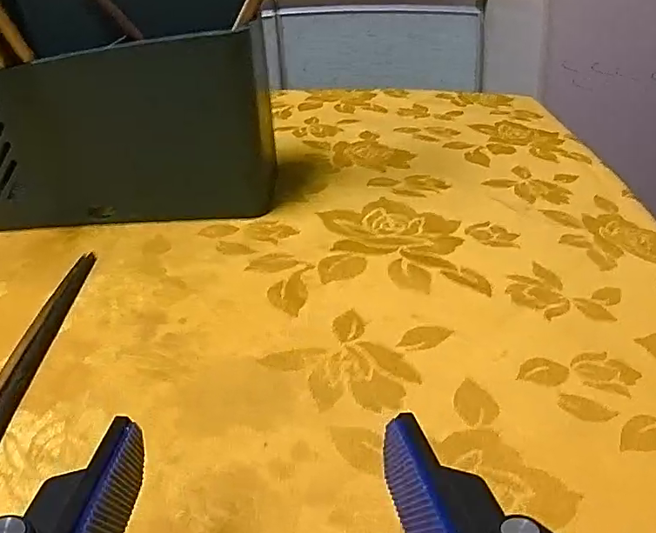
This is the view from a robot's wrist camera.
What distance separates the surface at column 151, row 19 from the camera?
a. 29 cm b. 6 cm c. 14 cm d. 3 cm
a.
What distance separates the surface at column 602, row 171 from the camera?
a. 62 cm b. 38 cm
b.
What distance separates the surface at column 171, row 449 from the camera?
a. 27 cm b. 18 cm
b.
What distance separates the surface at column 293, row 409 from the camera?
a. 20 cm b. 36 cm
a.
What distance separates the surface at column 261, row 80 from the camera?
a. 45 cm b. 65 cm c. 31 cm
c.
